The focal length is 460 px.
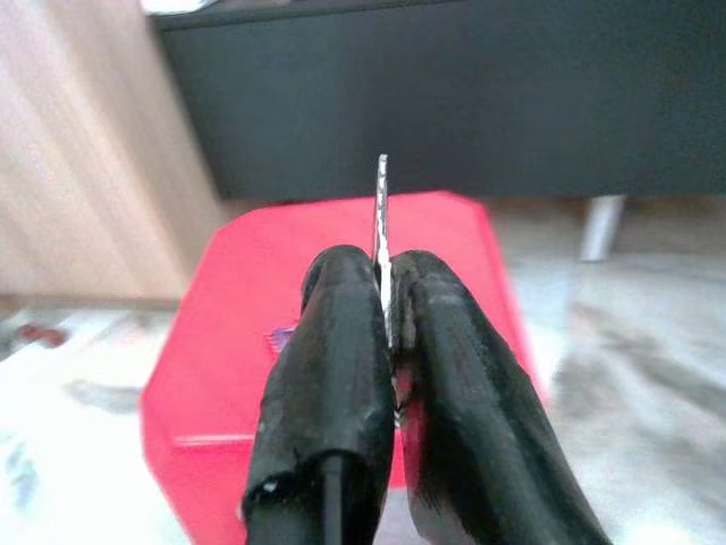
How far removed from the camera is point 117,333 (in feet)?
3.221

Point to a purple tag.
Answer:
[278,336]

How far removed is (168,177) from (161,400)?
1.853 ft

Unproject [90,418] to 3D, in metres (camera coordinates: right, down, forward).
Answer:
(-0.492, 0.272, 0.827)

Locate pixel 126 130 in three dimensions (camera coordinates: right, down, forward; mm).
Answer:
(-355, -209, 689)

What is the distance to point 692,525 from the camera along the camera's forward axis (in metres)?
0.580

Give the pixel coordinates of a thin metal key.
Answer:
(382, 209)

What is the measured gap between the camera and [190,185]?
84.1 cm

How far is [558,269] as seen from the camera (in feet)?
3.115

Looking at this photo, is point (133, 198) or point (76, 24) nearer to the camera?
point (76, 24)

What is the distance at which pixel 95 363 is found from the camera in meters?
0.925

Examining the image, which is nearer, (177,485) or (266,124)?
(177,485)

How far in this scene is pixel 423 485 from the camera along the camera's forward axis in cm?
6.3

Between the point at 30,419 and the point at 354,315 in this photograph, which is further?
the point at 30,419

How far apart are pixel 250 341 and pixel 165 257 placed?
562 millimetres

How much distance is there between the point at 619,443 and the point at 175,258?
786mm

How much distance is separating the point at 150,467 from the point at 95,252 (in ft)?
2.207

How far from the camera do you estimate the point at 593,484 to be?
2.079ft

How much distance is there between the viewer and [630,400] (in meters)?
0.727
